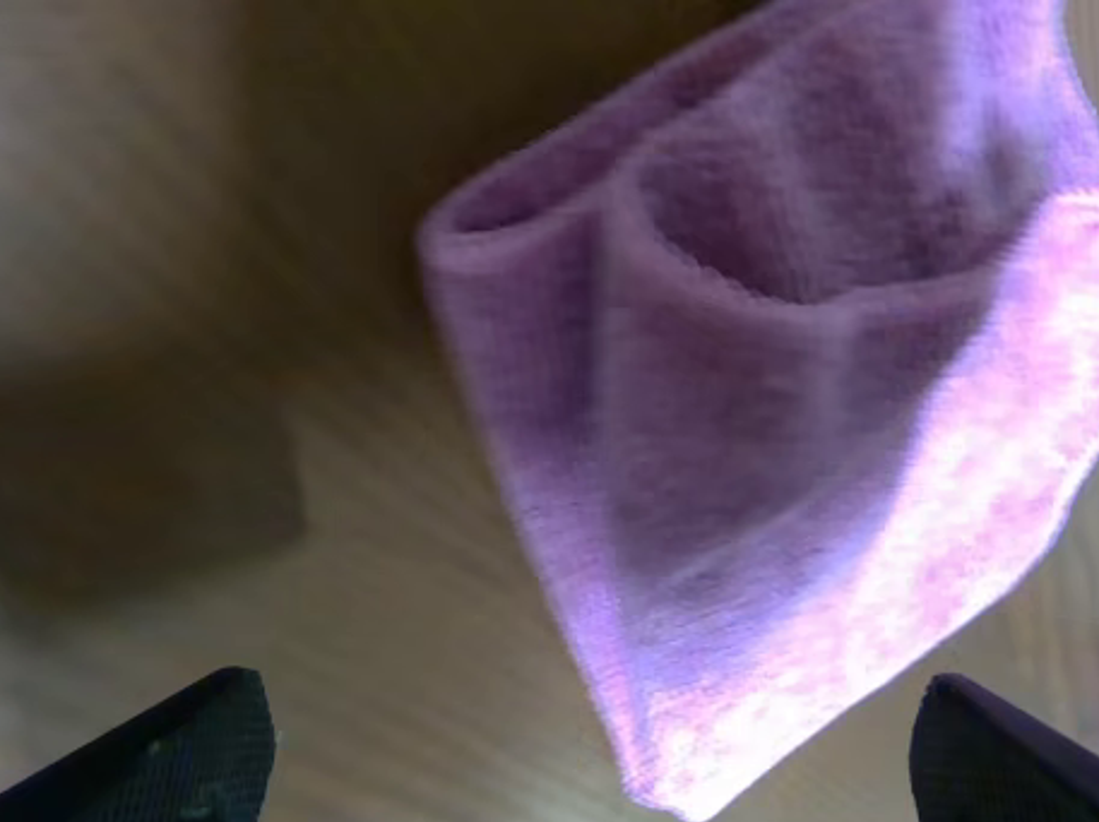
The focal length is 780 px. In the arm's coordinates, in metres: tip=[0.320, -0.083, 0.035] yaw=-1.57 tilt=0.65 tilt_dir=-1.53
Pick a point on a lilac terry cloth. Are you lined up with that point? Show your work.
Lilac terry cloth: pixel (842, 215)
Spot straight below the gripper: (402, 539)
Error right in the picture ~ 0.063 m
Error up in the picture ~ 0.052 m
Picture right, in the arm's axes = (cos(yaw), sin(yaw)) = (cos(-1.57), sin(-1.57)) = (0.001, -1.000)
Picture up, in the arm's axes = (-sin(yaw), cos(yaw)) = (1.000, 0.001)
Move = error right * picture right + error up * picture up = 0.063 * (0.001, -1.000) + 0.052 * (1.000, 0.001) = (0.052, -0.063) m
Target = tip + move = (0.320, -0.083) + (0.052, -0.063) = (0.372, -0.146) m
Length of the move = sqrt(0.052**2 + (-0.063)**2) = 0.082 m
Lined up (within 0.02 m)? 0.082 >= 0.02, so no
